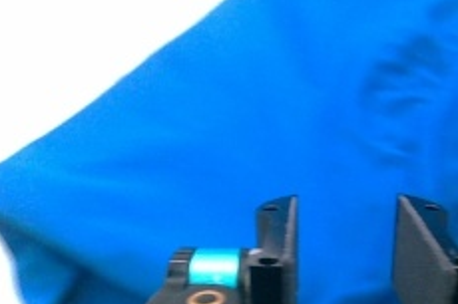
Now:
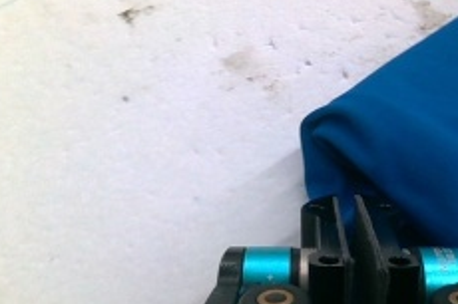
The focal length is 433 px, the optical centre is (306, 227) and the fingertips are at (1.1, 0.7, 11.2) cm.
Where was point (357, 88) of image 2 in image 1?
[15, 158]
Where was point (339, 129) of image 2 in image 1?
out of view
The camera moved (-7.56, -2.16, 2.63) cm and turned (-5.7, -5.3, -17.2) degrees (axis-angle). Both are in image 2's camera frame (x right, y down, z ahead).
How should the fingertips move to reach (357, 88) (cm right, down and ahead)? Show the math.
Match in image 1: (15, 158)
Lens distortion: small
Without the rotation = (15, 158) rotated by (5.7, 5.3, 17.2) degrees = (100, 42)
Disparity in x = 100 - 357 = -257 px
Pixels from centre = 100 - 306 = -206 px
Depth = (focal length × move right - pixels from centre × move ahead) / disparity = (433 × (-7.56) - (-206) × 2.63) / (-257) = (-3273.48 - (-541.78)) / (-257) = -2731.7 / (-257) = 10.6 cm
Right of the camera = (x - centre x) × depth / focal length = (357 - 306) × 10.6 / 433 = 1.2 cm
Down from the camera = (y - centre y) × depth / focal length = (88 - 227) × 10.6 / 433 = -3.4 cm
From the fingertips = (right, down, depth) - fingertips = (1.2, -3.4, 10.6) - (1.1, 0.7, 11.2) = (0.1, -4.1, -0.6) cm
Between the fingers? no
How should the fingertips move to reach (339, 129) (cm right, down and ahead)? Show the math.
Match in image 1: out of view, so can't triangulate
Depth ≈ 10.1 cm
Right of the camera = (x - centre x) × depth / focal length = (339 - 306) × 10.1 / 433 = 0.8 cm
Down from the camera = (y - centre y) × depth / focal length = (129 - 227) × 10.1 / 433 = -2.3 cm
From the fingertips = (right, down, depth) - fingertips = (0.8, -2.3, 10.1) - (1.1, 0.7, 11.2) = (-0.3, -3.0, -1.1) cm
Between the fingers? no
